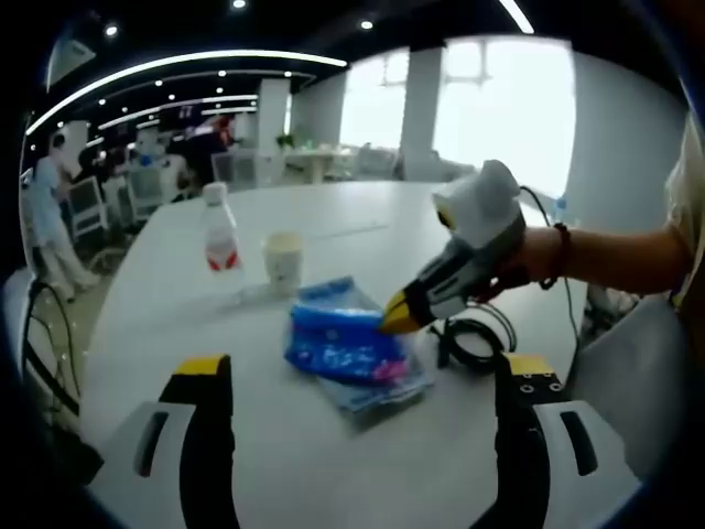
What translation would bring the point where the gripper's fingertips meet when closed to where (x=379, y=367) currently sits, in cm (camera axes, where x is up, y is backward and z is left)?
(-6.0, -9.4, -2.0)

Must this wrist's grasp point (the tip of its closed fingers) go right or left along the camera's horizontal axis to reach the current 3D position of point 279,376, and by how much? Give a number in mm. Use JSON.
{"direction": "left", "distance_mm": 88}

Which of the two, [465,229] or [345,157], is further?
[345,157]

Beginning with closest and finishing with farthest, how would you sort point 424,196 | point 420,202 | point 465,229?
1. point 465,229
2. point 420,202
3. point 424,196

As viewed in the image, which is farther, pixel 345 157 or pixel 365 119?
pixel 365 119

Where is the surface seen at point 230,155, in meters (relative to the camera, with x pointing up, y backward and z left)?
(0.869, -1.624, 1.116)

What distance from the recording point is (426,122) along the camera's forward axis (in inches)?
102.69

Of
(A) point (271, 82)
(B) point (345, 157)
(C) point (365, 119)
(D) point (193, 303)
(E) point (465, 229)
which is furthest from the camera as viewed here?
(A) point (271, 82)

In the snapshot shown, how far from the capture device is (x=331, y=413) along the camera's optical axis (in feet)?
0.628

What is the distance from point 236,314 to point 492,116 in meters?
2.770

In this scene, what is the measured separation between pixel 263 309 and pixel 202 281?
14.7 cm

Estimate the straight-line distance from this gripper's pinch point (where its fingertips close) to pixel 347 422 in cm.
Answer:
12.4

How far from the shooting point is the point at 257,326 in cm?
28.1

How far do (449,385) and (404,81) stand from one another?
369.6 centimetres

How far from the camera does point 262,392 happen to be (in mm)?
199

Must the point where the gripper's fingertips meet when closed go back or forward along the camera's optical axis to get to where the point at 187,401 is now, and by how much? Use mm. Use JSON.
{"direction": "back", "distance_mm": 70}

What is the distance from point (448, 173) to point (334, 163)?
159.4 cm

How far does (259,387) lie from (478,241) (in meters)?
0.256

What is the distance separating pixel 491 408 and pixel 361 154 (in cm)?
277.2

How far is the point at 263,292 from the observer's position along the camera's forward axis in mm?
347

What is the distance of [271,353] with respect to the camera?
0.813 ft

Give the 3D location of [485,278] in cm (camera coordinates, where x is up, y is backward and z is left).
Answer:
(-1.8, -19.1, -11.2)

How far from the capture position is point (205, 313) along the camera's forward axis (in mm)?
282

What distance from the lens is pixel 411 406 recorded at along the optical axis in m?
0.206

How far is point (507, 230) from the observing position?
16.9cm

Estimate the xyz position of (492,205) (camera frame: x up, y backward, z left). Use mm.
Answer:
(43, -165, -106)
